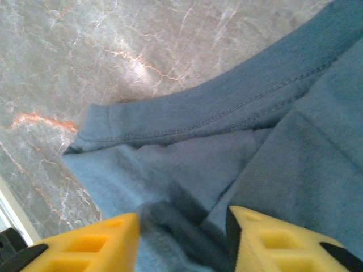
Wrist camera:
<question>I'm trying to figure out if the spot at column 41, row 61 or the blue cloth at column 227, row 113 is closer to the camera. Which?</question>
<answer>the blue cloth at column 227, row 113</answer>
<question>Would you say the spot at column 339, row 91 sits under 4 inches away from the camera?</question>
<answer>yes</answer>
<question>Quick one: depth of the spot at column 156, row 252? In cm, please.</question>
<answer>10.0 centimetres</answer>
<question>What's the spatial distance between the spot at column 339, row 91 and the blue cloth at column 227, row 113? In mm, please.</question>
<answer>40 millimetres</answer>
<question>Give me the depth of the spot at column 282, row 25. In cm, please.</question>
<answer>8.3 centimetres</answer>
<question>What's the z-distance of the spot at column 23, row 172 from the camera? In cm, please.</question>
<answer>18.4 centimetres</answer>
